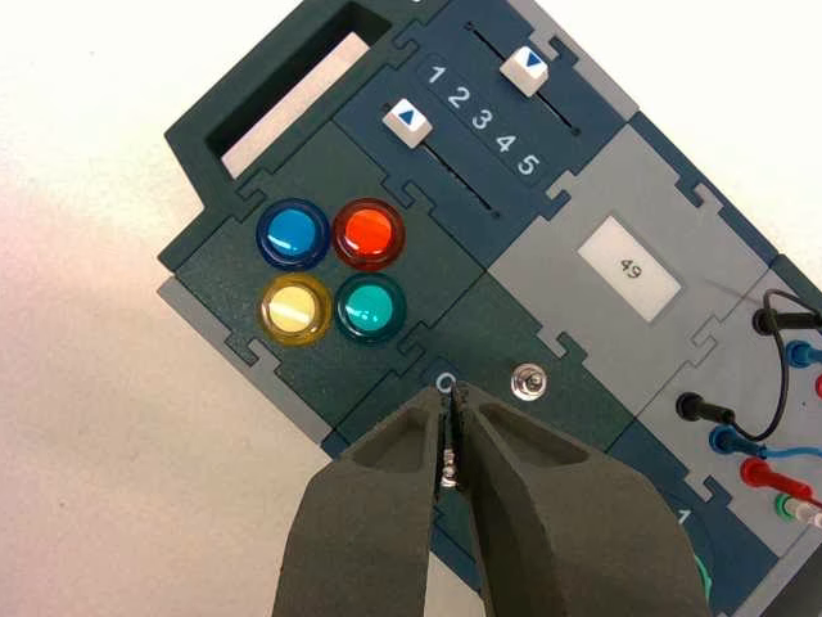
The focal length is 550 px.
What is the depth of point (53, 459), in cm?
32.8
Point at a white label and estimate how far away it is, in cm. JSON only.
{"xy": [629, 269], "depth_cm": 26.7}
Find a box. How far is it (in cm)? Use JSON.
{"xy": [477, 296], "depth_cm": 26.0}
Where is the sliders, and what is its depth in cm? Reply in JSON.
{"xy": [409, 122], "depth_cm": 24.4}
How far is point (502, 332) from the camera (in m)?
0.260
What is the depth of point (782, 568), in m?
0.269
